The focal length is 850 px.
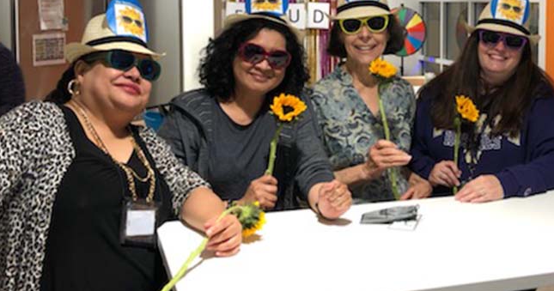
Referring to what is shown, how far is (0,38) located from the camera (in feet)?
19.3

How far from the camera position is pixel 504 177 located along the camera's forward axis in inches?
96.4

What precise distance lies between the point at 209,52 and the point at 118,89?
22.2 inches

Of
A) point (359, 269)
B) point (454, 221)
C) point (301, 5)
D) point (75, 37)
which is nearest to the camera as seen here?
point (359, 269)

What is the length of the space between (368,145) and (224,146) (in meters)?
0.48

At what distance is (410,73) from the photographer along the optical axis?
10.7 m

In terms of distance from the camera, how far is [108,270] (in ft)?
6.45

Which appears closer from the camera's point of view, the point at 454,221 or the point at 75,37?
the point at 454,221

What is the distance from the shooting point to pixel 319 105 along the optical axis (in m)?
2.66

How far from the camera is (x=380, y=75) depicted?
2629mm

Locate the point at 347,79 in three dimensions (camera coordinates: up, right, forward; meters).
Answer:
(0.21, 0.22, 2.69)

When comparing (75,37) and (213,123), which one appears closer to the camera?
(213,123)

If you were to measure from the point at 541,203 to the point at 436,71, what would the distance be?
799 cm

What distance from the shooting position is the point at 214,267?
6.35ft

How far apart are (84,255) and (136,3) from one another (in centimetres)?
69

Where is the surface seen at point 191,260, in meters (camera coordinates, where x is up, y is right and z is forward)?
(-0.25, -0.19, 1.88)

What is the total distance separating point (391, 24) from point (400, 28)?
0.19 feet

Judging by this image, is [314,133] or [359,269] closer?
[359,269]

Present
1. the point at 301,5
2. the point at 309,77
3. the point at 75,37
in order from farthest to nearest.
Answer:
the point at 301,5
the point at 75,37
the point at 309,77

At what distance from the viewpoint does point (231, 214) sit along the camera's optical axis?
81.3 inches

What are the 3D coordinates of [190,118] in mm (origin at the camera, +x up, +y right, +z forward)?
(76, -244, 2439)

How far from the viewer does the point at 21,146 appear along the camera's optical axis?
187 cm

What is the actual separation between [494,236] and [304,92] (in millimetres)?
822
